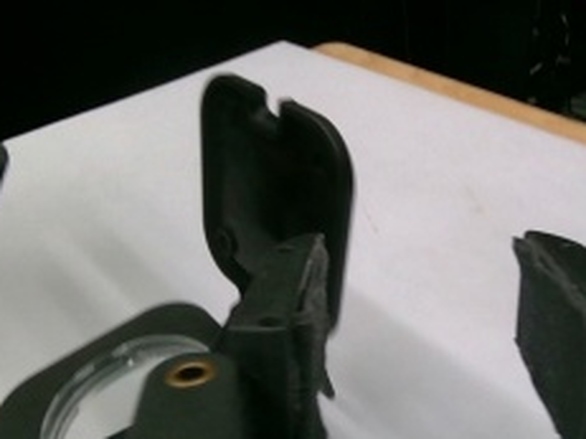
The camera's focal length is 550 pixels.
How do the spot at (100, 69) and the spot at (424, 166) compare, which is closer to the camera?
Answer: spot at (424, 166)
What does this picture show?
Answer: A slightly blurry close-up of a notched black piece and dark gripper-like parts in front of a pale flat surface.
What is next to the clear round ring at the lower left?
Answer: A dark tab with a brass-coloured eyelet
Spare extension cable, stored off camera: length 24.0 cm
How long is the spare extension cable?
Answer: 24.0 cm
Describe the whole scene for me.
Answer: A black, rounded shell-like piece with a notch in its top edge stands upright near the middle of the view, with dark gripper-like parts in front of it and at the right edge. Behind them is a white or light grey flat surface with a wood-coloured strip along its far right side. The background beyond that is very dark.
